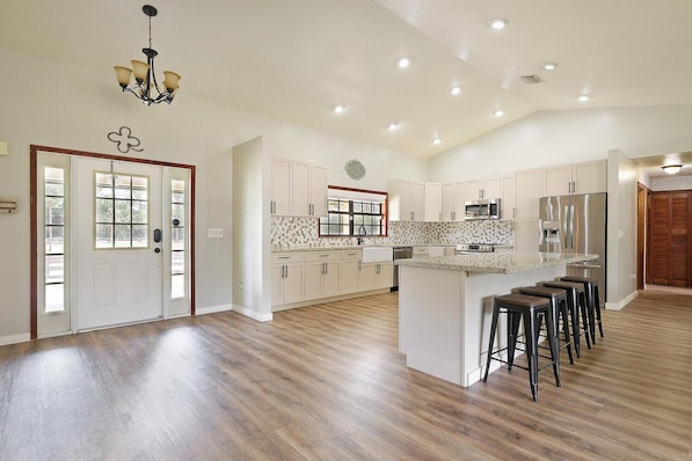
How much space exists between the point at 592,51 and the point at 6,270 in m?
6.34

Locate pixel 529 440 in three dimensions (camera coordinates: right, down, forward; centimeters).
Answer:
(100, 115, 199)

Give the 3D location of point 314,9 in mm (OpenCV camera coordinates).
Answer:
(-292, -2057, 3407)

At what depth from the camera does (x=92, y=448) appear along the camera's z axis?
191 centimetres

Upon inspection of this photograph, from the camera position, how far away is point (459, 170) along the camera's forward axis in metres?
7.76

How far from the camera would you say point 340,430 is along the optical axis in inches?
82.6

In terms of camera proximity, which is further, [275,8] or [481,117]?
[481,117]

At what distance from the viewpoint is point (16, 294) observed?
3705 mm

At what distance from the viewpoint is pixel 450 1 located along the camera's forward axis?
10.3ft

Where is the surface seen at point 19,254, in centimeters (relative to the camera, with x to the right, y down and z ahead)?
(-338, 25, 371)

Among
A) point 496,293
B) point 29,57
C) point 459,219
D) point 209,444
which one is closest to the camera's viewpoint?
point 209,444

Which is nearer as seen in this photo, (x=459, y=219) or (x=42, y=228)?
(x=42, y=228)

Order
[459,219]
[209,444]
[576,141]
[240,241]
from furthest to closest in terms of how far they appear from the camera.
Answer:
[459,219] → [576,141] → [240,241] → [209,444]

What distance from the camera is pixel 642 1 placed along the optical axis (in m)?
2.78

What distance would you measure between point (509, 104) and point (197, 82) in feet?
16.1

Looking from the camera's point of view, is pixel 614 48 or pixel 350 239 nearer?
pixel 614 48

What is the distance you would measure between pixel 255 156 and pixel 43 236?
2483 millimetres

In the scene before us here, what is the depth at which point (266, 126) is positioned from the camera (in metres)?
5.58

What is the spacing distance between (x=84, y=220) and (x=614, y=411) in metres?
5.15

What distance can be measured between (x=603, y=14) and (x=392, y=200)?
15.3 feet

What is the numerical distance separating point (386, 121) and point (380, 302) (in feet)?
10.0

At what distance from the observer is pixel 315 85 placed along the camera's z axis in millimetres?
4850

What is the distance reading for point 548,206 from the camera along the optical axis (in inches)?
234
